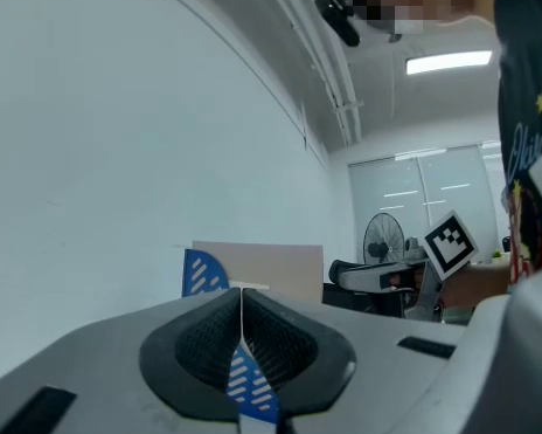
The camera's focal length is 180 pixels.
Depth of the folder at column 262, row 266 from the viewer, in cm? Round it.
Approximately 30 centimeters.
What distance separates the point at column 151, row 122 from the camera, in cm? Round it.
Approximately 39 centimeters.
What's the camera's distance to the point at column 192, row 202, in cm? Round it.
Approximately 52 centimeters.
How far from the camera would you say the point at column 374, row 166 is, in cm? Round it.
Approximately 265 centimeters.
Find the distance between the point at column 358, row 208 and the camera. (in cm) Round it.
Approximately 266 centimeters.
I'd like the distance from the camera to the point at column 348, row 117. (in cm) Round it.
Approximately 230 centimeters.
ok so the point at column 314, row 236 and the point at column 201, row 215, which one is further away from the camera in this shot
The point at column 314, row 236.
